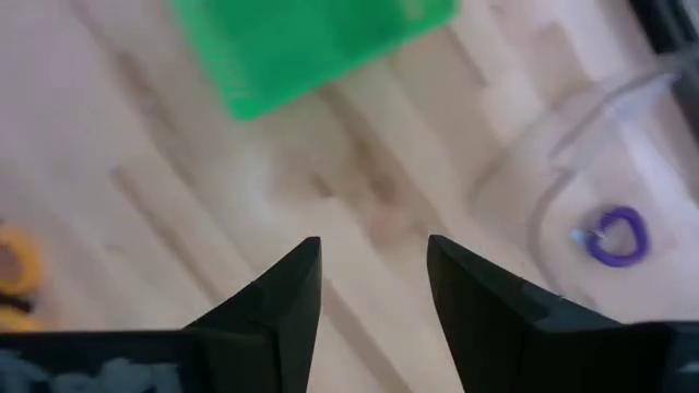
* **distance the purple spring keychain near x=623, y=213 to the green basket near x=277, y=45:** 301 millimetres
* **the purple spring keychain near x=623, y=213 est. width:** 46 millimetres
